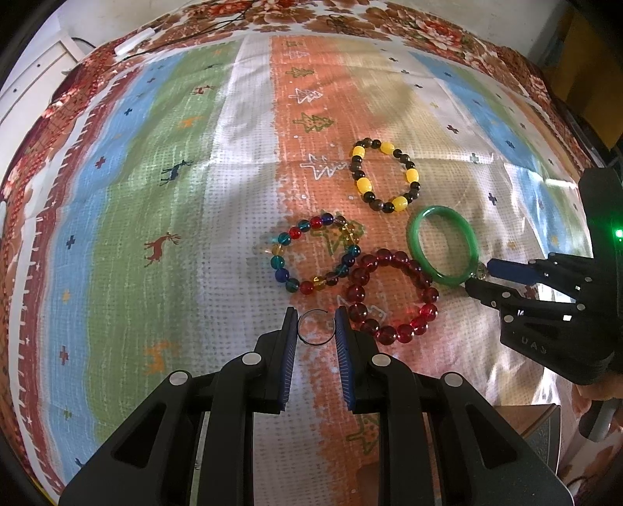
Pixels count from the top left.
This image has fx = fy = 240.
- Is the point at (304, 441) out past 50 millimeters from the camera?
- Yep.
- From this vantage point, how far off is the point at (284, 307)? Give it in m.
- About 0.154 meters.
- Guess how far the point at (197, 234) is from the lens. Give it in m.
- About 0.166 meters.
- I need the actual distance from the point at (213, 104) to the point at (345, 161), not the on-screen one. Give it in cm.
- About 18.3 centimeters.
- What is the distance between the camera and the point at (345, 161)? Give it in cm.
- About 20.9 centimeters.
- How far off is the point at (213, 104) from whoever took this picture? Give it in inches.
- About 9.1 inches.
